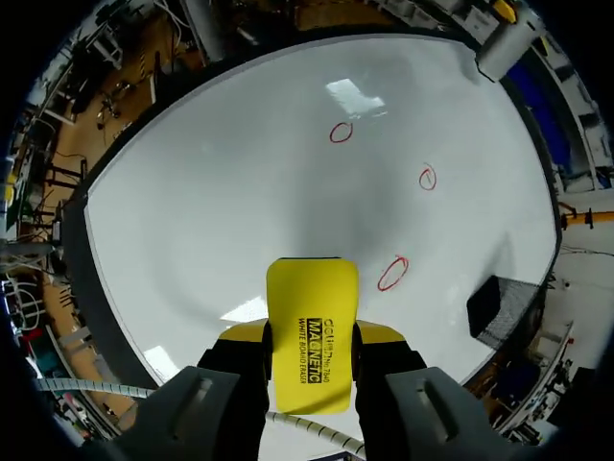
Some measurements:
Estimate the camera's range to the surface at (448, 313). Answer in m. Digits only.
0.197
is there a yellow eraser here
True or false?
True.
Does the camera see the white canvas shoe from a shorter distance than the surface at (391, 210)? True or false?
No white canvas shoe in this image.
